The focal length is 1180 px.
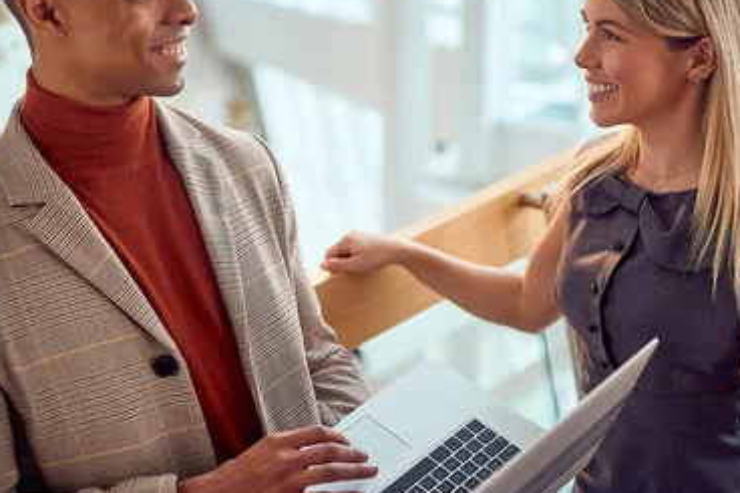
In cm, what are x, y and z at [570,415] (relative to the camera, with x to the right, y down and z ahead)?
(21, 18, 122)

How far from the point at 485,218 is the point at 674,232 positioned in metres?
0.51

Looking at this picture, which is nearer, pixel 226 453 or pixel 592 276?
pixel 226 453

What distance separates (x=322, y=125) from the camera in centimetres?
871

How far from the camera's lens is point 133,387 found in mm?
1333

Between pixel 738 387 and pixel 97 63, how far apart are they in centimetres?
99

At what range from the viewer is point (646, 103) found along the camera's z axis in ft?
5.30

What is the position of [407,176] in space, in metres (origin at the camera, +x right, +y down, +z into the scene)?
(0.20, -0.37, 6.25)

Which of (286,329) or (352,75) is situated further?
(352,75)

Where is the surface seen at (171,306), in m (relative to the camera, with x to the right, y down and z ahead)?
(-0.23, 0.07, 1.40)

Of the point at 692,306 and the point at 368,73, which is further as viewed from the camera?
the point at 368,73

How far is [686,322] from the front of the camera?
1627 millimetres

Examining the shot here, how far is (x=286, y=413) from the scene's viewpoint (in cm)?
149

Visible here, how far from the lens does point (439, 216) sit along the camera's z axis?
2.05 m

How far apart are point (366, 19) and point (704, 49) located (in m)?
6.06

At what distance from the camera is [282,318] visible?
4.91 feet

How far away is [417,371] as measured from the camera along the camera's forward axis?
1.58 metres

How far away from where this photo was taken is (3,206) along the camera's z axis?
4.34ft

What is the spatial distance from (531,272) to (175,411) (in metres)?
0.75

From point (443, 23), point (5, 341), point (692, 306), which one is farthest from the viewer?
point (443, 23)

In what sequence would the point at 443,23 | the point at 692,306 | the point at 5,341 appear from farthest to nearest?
the point at 443,23, the point at 692,306, the point at 5,341

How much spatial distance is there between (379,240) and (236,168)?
0.41m

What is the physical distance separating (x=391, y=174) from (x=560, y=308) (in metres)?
4.48
